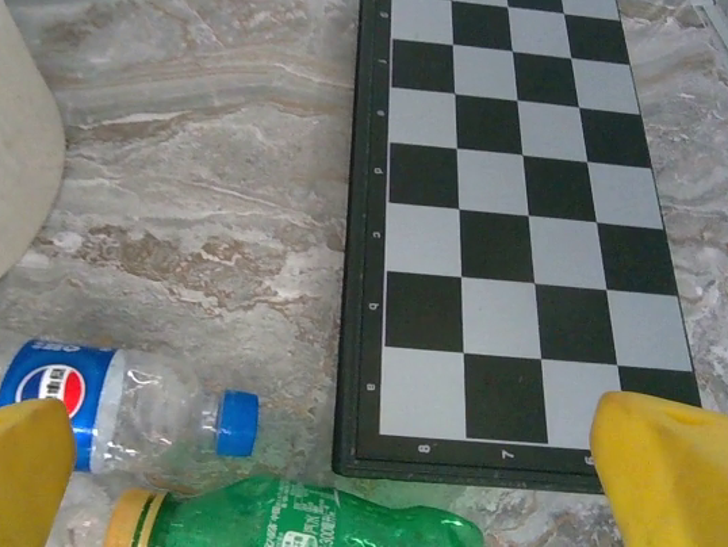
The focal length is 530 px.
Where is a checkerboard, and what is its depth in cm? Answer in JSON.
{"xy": [509, 209], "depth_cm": 29.6}
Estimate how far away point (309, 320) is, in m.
0.30
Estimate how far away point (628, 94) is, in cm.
33.6
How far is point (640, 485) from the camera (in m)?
0.08
